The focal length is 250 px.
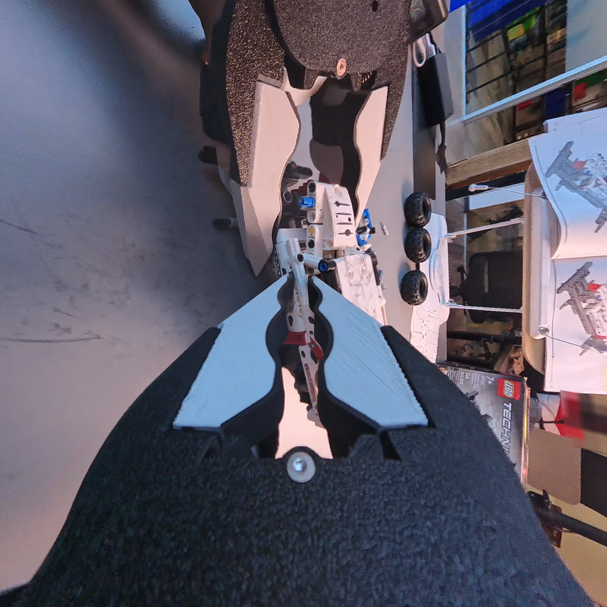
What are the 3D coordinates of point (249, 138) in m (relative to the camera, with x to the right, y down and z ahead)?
(-0.024, -0.073, 0.113)

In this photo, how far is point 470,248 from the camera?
3.589 m

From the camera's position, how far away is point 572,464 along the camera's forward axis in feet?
4.391

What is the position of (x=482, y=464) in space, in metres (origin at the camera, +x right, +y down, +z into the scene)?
(0.039, 0.035, 0.056)

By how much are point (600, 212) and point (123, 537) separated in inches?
20.62

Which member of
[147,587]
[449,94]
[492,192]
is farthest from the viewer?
[492,192]

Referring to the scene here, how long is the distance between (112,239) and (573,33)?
466.7cm

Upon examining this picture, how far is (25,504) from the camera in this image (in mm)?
117

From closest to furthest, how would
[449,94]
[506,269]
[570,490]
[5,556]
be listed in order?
[5,556] < [449,94] < [570,490] < [506,269]

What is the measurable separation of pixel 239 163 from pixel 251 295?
0.349 feet

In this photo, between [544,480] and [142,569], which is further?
[544,480]

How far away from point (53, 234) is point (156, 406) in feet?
0.380

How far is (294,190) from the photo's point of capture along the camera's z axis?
176 millimetres

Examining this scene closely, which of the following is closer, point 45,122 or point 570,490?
point 45,122

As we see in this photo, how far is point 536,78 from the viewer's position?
324.3 centimetres

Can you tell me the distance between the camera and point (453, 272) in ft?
9.952

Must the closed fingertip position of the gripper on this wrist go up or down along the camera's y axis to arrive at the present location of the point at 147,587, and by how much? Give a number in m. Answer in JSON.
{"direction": "down", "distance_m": 0.057}

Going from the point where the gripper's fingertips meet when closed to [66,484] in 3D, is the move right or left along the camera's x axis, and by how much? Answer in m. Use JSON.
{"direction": "left", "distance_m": 0.118}

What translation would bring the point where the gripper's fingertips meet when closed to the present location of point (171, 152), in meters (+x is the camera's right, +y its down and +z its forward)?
(-0.083, -0.080, 0.008)

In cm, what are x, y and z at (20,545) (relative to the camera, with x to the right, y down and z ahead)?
(-12.9, 11.0, 11.6)

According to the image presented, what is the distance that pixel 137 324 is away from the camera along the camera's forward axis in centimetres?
14.9

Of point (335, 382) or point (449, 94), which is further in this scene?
point (449, 94)

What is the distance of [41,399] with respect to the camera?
121mm

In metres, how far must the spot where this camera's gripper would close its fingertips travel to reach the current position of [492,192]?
4.020

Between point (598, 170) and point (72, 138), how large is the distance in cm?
55.3

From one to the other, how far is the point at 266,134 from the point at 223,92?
22mm

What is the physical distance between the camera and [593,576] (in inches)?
111.94
